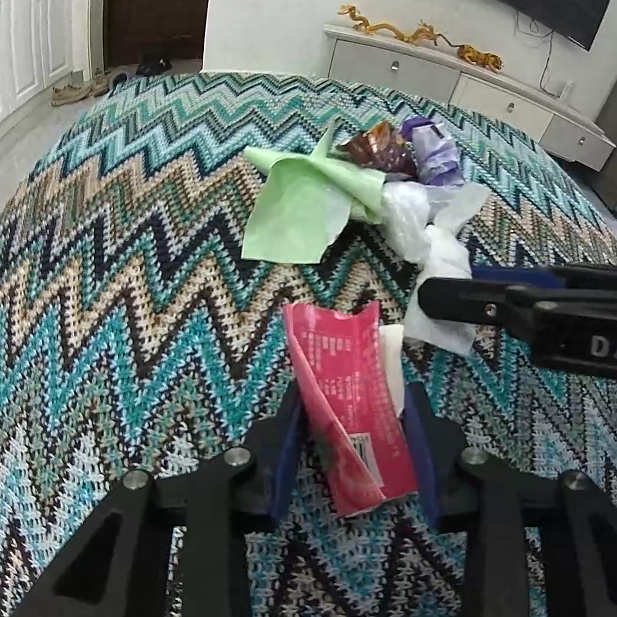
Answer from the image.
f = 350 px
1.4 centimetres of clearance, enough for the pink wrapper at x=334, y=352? no
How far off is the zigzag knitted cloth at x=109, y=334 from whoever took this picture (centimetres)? Around 13.1 centimetres.
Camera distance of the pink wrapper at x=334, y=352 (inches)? Approximately 4.4 inches.
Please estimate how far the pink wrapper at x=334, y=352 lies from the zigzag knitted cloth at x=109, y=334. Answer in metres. Around 0.110 metres, point to point.
